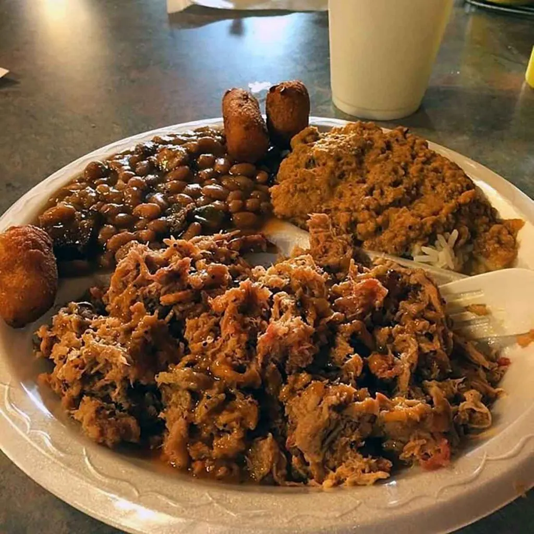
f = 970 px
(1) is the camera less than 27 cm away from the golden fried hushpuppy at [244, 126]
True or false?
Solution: false
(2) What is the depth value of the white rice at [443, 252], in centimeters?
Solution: 45.0 cm
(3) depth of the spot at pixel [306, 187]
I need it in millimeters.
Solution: 475 mm
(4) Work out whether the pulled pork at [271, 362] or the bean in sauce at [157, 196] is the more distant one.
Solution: the bean in sauce
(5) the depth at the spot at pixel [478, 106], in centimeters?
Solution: 64.2 cm
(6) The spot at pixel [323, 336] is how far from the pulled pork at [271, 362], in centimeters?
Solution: 2.4 cm
